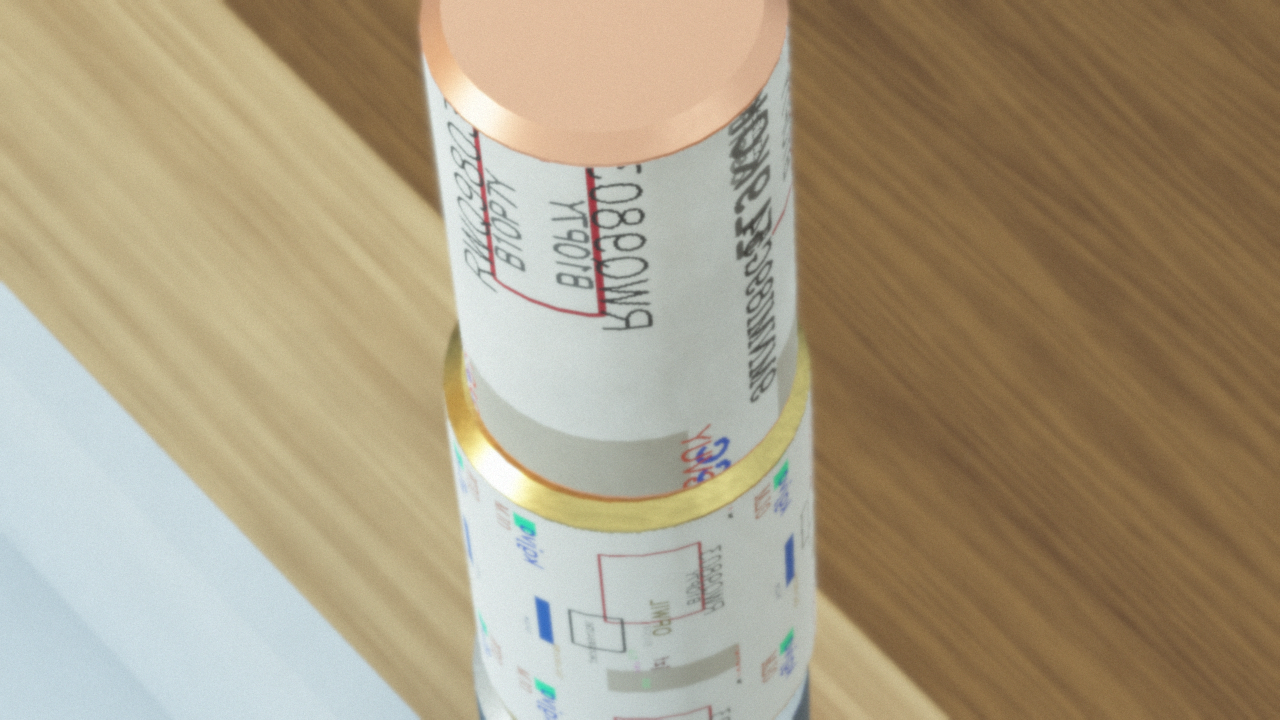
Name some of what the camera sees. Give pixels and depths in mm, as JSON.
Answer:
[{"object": "can", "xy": [619, 230], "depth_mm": 839}]

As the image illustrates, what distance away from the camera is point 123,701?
1.19m

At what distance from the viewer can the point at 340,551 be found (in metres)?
1.22

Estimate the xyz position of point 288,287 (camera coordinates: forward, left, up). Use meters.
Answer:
(1.260, 0.094, 0.019)

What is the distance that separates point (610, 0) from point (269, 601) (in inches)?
10.78

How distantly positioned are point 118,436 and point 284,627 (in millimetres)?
66

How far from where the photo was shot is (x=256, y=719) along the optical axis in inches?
43.93

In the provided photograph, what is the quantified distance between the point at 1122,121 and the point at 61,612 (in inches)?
48.58

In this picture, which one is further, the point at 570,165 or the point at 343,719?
the point at 343,719

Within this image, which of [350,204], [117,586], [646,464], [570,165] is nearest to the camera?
[570,165]

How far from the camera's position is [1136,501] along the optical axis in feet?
7.35

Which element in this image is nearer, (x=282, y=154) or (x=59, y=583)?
(x=59, y=583)

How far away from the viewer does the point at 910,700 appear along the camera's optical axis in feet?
3.89

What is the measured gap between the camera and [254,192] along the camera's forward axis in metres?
1.28

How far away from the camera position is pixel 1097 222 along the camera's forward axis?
232.9 cm

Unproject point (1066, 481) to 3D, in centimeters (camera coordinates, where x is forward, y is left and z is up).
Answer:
(224.9, -20.4, -5.8)

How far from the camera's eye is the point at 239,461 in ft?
4.04

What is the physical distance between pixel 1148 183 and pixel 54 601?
3.976 ft
